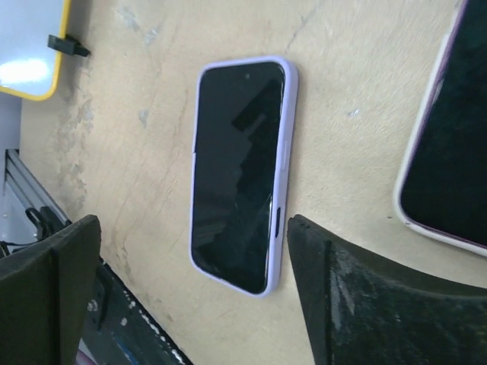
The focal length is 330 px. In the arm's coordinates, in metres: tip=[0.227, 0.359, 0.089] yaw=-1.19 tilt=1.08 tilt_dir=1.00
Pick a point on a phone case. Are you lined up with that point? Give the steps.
Phone case: at (291, 75)
Spot straight below the gripper: (281, 206)
Gap right in the picture: about 0.005 m
Gap up in the picture: about 0.074 m
Picture right, in the arm's axes = (cos(yaw), sin(yaw)) = (cos(-1.19), sin(-1.19)) = (0.372, -0.928)
Picture up, in the arm's axes = (-sin(yaw), cos(yaw)) = (0.928, 0.372)
Move = gap right * picture right + gap up * picture up = 0.005 * (0.372, -0.928) + 0.074 * (0.928, 0.372) = (0.071, 0.023) m
Target = tip + move = (0.227, 0.359) + (0.071, 0.023) = (0.298, 0.382) m
Distance to move = sqrt(0.071^2 + 0.023^2) = 0.075 m
Lined up (within 0.02 m)? 0.075 >= 0.02, so no
